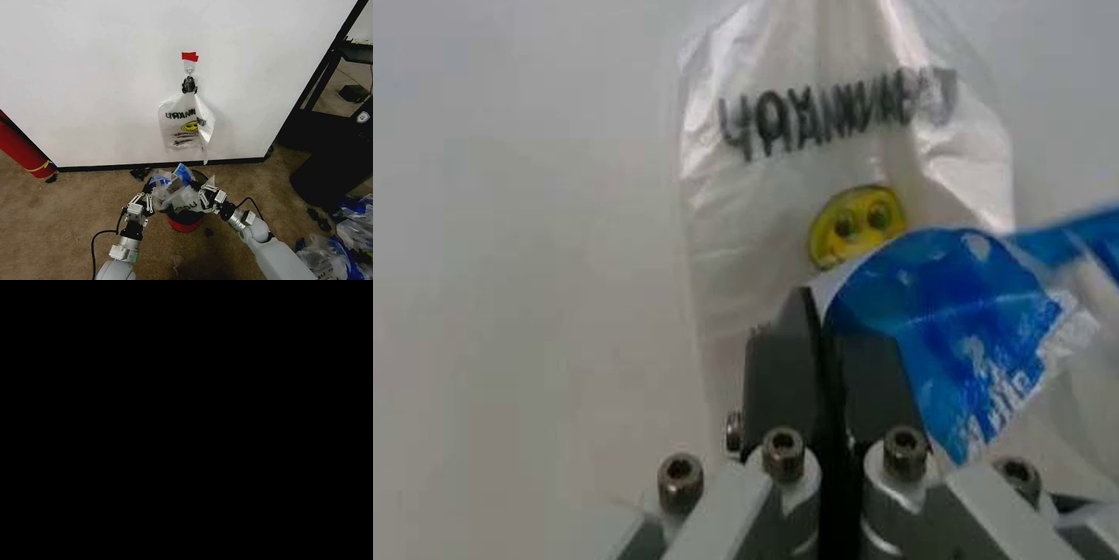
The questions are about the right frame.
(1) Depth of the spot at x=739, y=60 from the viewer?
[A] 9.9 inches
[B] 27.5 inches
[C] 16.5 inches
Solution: [C]
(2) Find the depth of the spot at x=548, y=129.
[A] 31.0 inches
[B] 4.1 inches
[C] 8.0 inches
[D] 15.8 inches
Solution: [D]
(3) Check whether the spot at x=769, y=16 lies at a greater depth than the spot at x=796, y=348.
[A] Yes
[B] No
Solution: [A]
